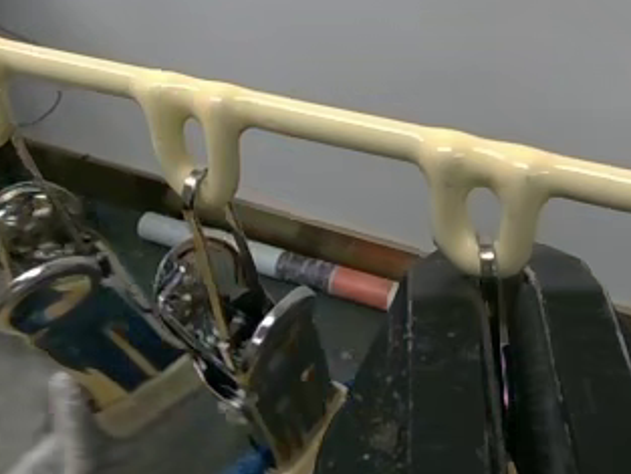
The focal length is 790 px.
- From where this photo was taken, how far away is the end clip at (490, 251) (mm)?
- 87 millimetres
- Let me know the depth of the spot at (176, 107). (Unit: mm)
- 103 millimetres
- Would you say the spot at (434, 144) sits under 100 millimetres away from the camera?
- yes
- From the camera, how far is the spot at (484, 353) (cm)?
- 7.2 centimetres
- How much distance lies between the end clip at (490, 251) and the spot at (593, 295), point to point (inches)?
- 0.5 inches
